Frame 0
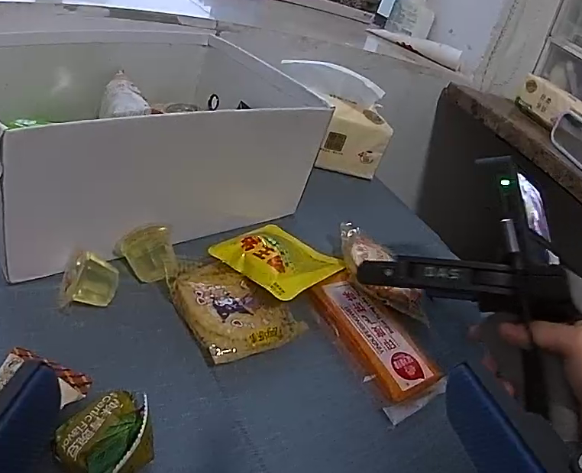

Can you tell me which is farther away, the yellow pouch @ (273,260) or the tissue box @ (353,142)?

tissue box

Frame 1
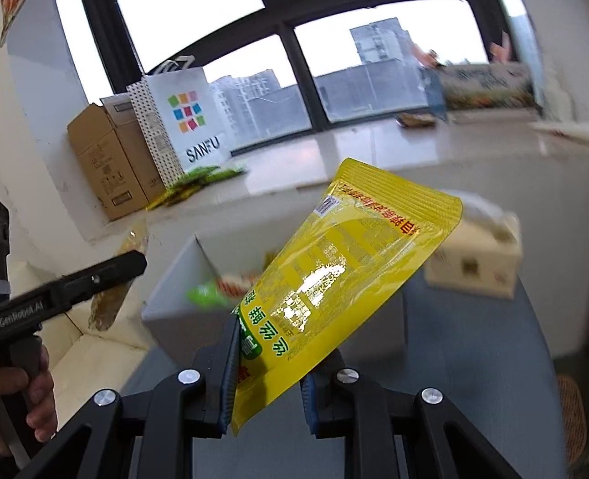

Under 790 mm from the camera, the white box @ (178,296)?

Yes

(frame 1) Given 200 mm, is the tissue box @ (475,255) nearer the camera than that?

No

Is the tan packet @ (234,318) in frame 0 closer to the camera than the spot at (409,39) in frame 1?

Yes

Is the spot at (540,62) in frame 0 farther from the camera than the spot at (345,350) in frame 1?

Yes

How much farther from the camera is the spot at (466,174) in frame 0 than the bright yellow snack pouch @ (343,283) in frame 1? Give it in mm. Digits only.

947

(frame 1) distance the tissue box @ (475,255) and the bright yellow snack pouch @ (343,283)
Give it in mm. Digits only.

283

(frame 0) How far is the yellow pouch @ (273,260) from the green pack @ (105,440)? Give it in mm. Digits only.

181

